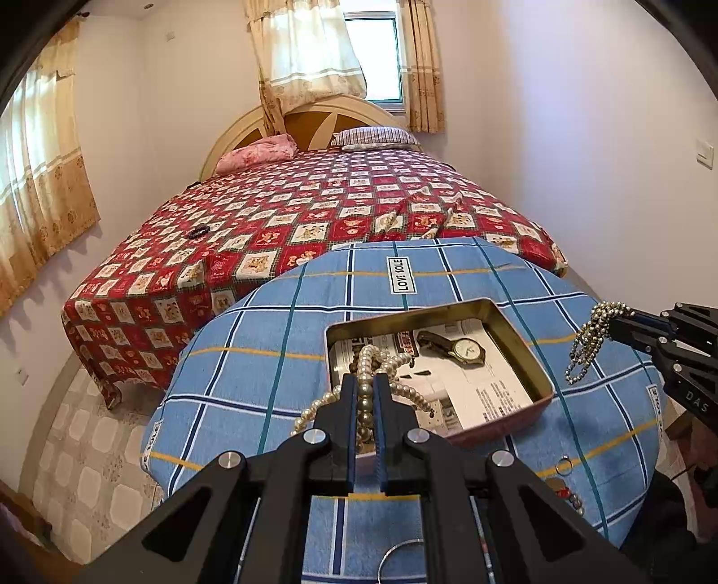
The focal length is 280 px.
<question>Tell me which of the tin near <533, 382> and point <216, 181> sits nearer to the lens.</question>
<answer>That's the tin near <533, 382>.</answer>
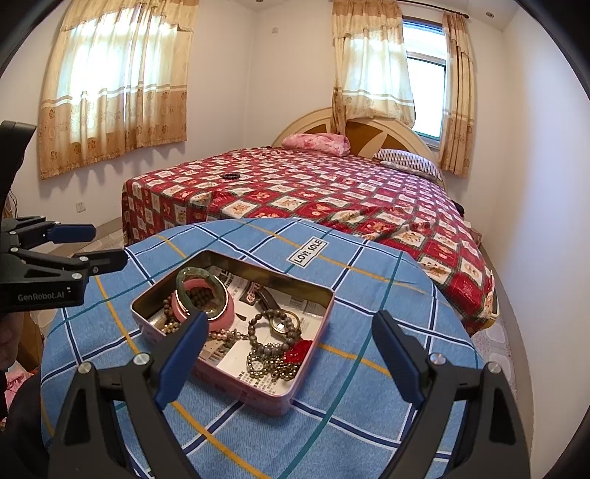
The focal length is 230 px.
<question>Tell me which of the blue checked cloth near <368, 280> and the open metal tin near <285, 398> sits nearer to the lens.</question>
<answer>That's the open metal tin.</answer>
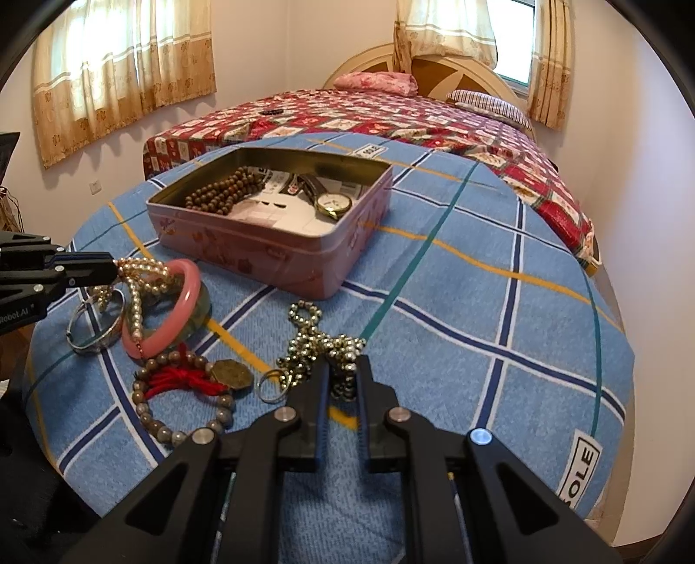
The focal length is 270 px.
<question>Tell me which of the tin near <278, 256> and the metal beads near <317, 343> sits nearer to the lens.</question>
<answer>That's the metal beads.</answer>
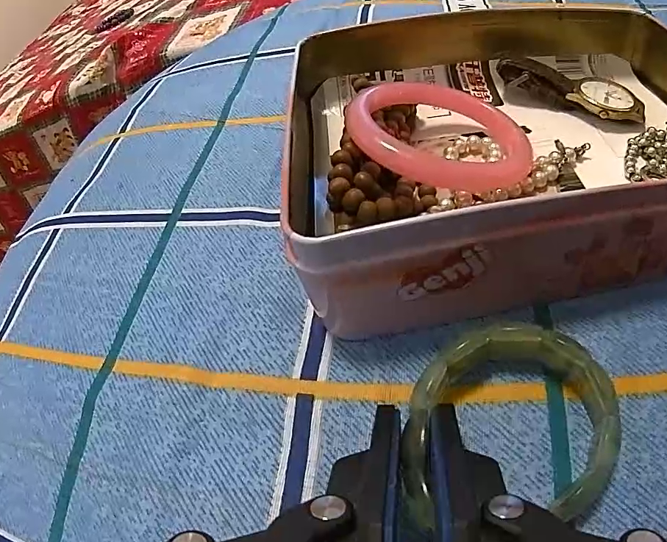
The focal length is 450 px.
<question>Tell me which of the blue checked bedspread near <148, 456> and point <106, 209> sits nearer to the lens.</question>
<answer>That's the blue checked bedspread near <148, 456>.</answer>
